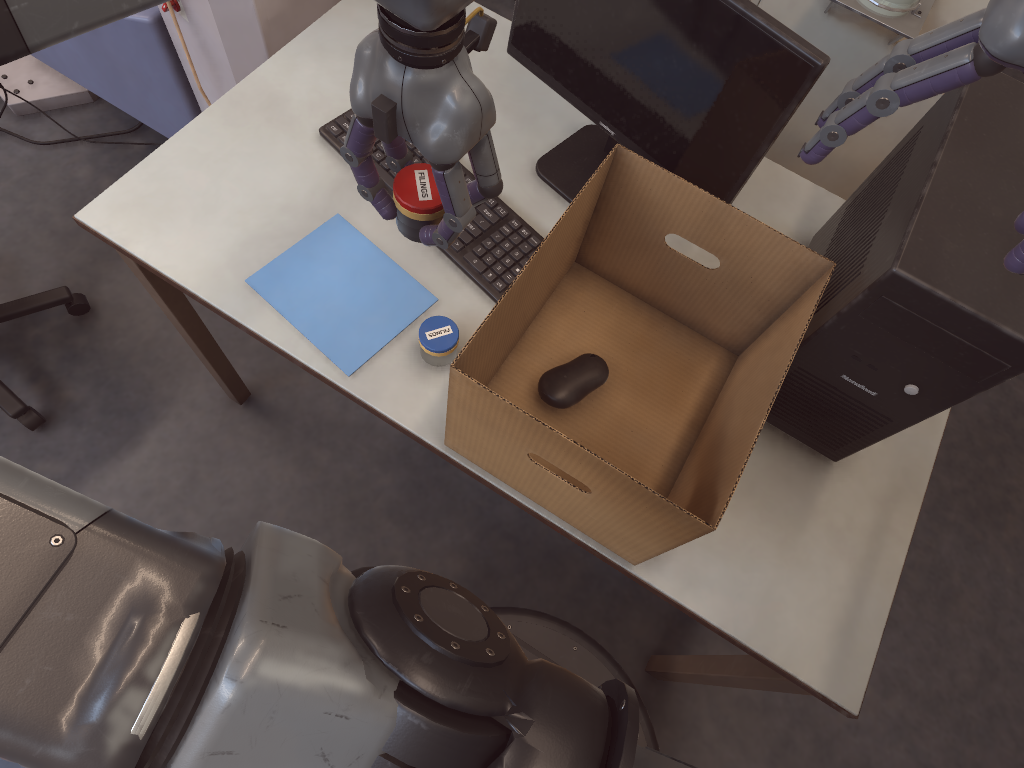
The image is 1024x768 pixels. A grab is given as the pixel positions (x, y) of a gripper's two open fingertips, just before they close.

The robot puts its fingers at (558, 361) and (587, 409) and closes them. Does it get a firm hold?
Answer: Yes

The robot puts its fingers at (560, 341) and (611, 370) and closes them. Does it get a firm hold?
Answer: No

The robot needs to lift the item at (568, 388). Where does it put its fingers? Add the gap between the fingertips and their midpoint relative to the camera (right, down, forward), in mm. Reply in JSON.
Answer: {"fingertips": [[555, 362], [587, 407]], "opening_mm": 80, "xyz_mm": [85, 1, 891]}

